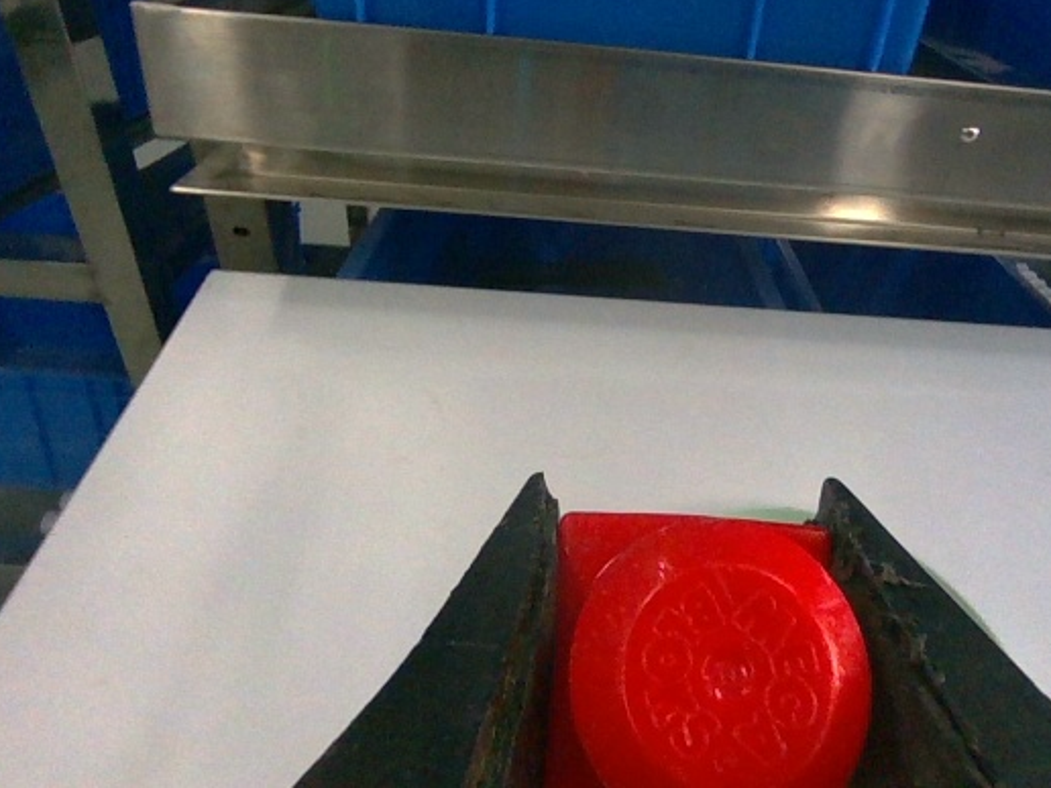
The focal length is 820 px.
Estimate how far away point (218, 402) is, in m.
0.437
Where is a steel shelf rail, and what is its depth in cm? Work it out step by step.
Pixel: (654, 117)
Endpoints: (678, 230), (697, 57)
Size in pixels = √((697 − 678)² + (230 − 57)²) = 174 px
Physical size ≈ 9.5 cm
Distance = focal length × physical size ÷ size in pixels = 820 × 9.5 ÷ 174 = 44.8 cm
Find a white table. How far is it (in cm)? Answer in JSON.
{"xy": [555, 402], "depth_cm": 46.0}
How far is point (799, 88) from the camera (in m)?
0.403
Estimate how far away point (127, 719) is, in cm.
30.7
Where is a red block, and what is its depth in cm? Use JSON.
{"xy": [713, 654], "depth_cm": 7.1}
